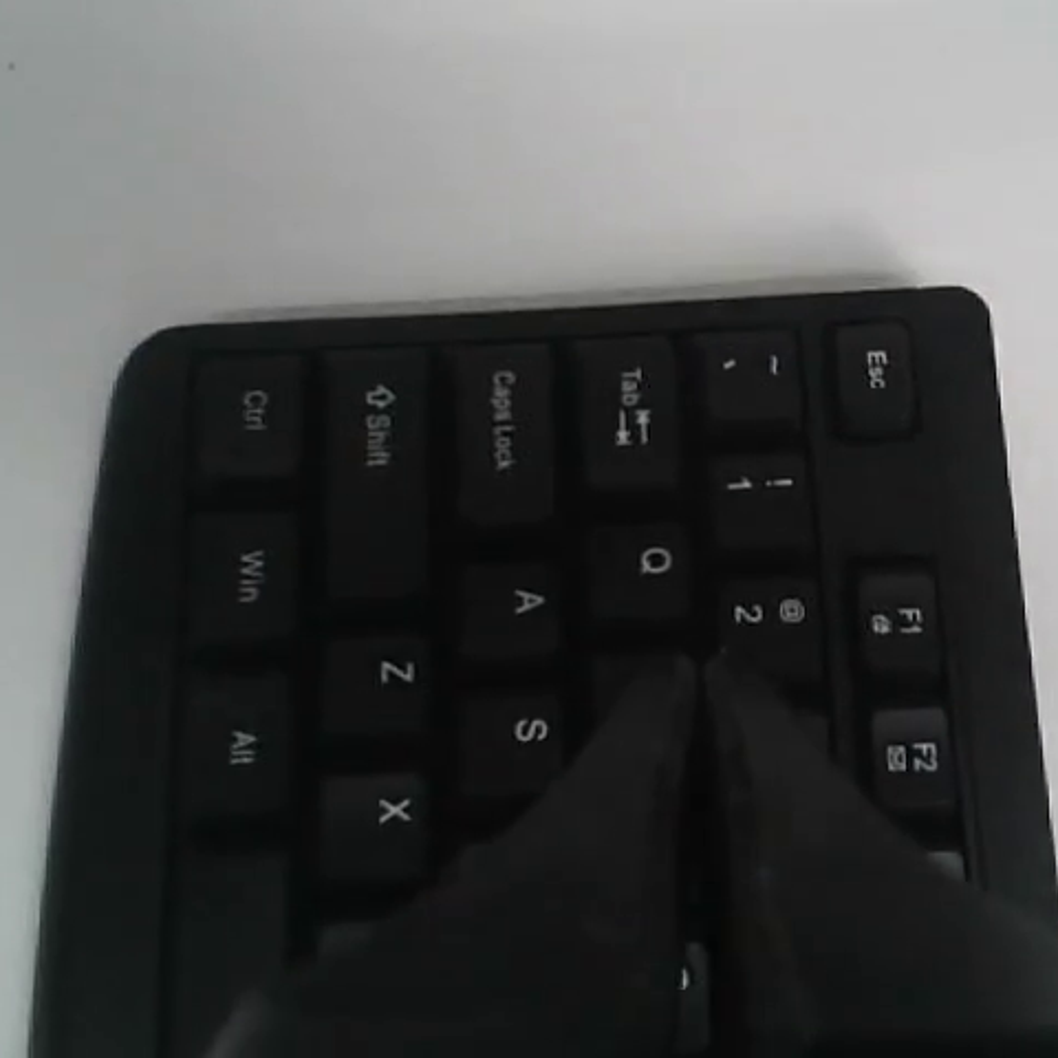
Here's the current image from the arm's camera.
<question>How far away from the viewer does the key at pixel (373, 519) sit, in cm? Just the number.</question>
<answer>15.8</answer>
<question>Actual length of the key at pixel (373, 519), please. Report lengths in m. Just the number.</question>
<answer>0.038</answer>
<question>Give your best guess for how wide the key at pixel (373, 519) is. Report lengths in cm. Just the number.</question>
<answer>1.4</answer>
